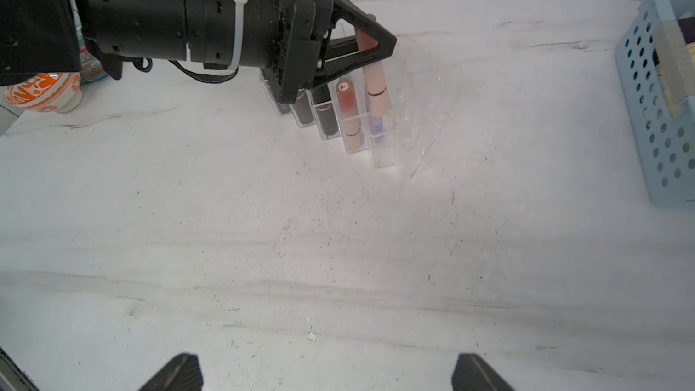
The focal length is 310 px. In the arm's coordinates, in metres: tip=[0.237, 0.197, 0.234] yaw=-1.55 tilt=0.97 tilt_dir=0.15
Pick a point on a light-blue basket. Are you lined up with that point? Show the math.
Light-blue basket: at (692, 175)
Where the gripper would land, going straight down: (371, 372)
Error right in the picture ≈ 0.284 m
Error up in the picture ≈ 0.140 m
Picture right, in the arm's axes = (cos(yaw), sin(yaw)) = (cos(-1.55), sin(-1.55)) = (0.021, -1.000)
Picture up, in the arm's axes = (-sin(yaw), cos(yaw)) = (1.000, 0.021)
Move = error right × picture right + error up × picture up = 0.284 × (0.021, -1.000) + 0.140 × (1.000, 0.021) = (0.146, -0.281) m
New position = tip + move = (0.237, 0.197) + (0.146, -0.281) = (0.383, -0.084) m
Distance to move = √(0.146² + (-0.281)²) = 0.317 m
Lined up (within 0.02 m)? 0.317 ≥ 0.02, so no
